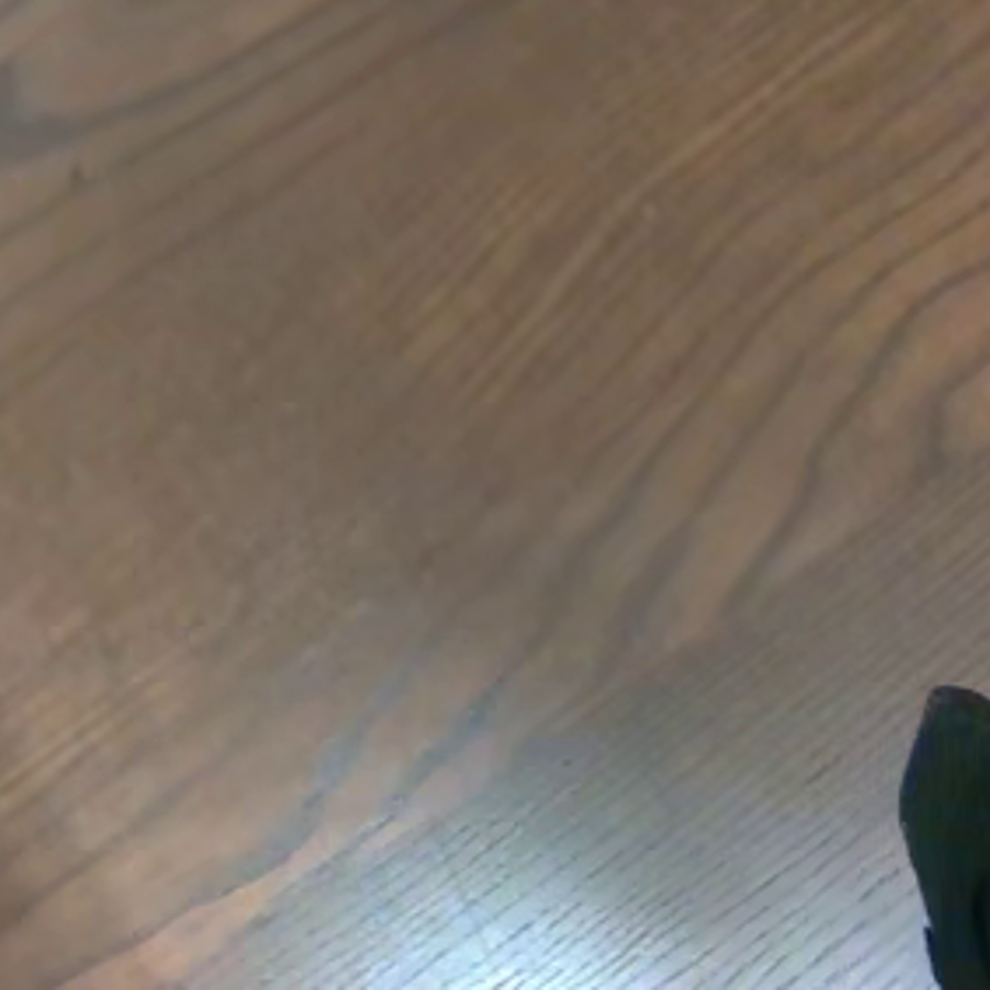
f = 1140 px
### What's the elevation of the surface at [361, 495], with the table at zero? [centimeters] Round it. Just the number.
0

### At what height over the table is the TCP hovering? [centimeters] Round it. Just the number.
27

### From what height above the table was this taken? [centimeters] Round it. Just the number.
36

